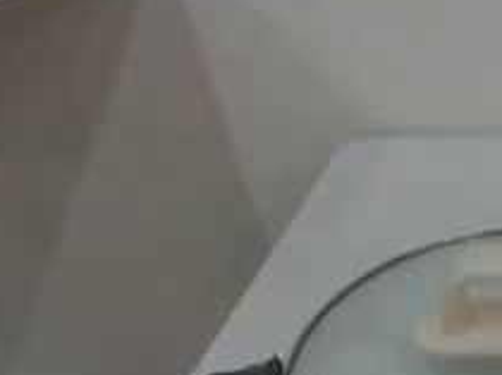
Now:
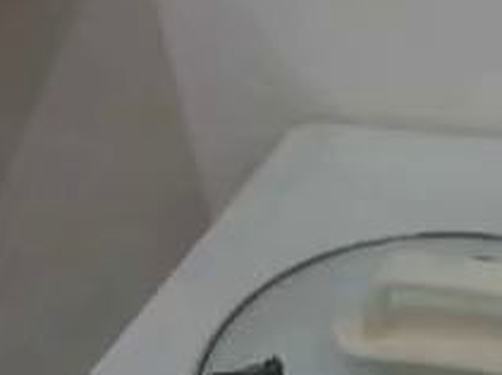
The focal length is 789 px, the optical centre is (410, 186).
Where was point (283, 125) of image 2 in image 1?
[331, 144]
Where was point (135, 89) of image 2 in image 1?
[183, 124]
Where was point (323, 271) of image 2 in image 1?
[393, 277]
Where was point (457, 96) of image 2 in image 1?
out of view
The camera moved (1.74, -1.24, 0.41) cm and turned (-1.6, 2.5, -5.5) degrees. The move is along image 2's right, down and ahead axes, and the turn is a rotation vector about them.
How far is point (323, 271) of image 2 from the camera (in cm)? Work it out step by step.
In image 1: (393, 277)
Lens distortion: small
With the camera's turn undone = (393, 277) rotated by (1.6, -2.5, 5.5) degrees = (351, 251)
Disparity in x = 351 − 323 = 28 px
Pixels from centre = 351 − 410 = -59 px
Depth = (focal length × move right − pixels from centre × move ahead) ÷ disparity = (789 × 1.74 − (-59) × 0.41) ÷ 28 = (1372.86 − (-24.19)) ÷ 28 = 1397.05 ÷ 28 = 49.9 cm
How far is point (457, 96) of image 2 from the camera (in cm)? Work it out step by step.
In image 1: out of view, so can't triangulate
Depth ≈ 70.0 cm
